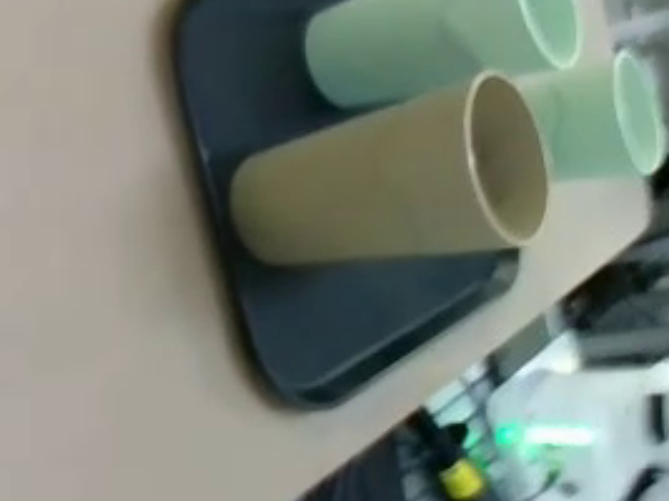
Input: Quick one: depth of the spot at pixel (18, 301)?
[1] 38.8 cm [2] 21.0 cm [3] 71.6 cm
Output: [1]
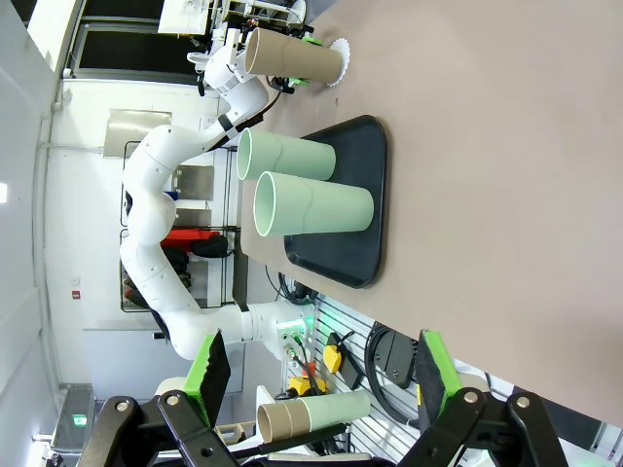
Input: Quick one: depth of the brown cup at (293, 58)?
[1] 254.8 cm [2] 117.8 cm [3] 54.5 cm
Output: [3]
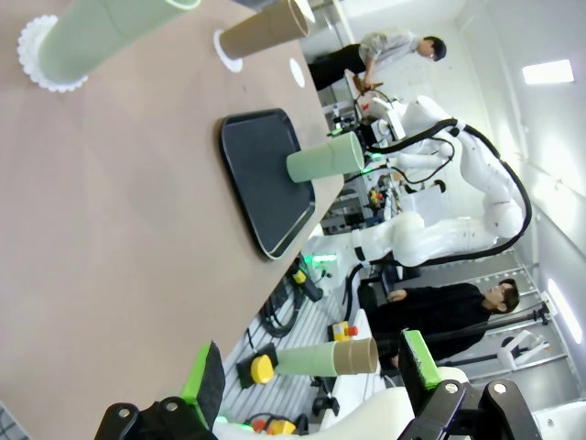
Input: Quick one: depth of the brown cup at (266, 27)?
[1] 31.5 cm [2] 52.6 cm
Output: [2]
